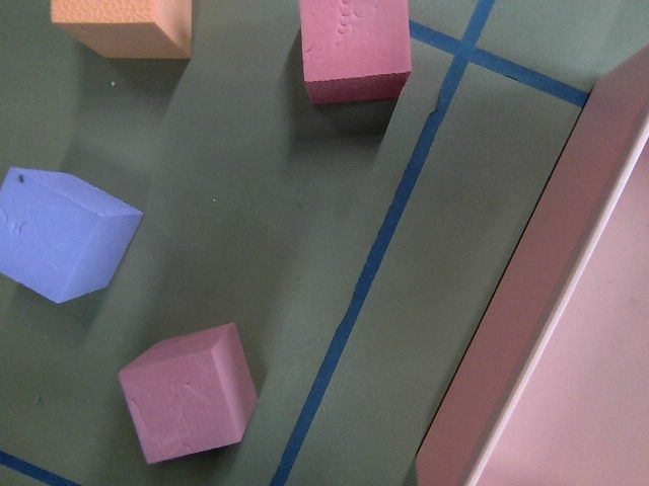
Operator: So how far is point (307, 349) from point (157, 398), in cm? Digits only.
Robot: 10
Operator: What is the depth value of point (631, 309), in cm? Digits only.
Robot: 32
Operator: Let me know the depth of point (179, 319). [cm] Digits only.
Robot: 33
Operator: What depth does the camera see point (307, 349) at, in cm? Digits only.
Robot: 33
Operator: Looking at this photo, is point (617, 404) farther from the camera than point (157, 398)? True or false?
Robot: true
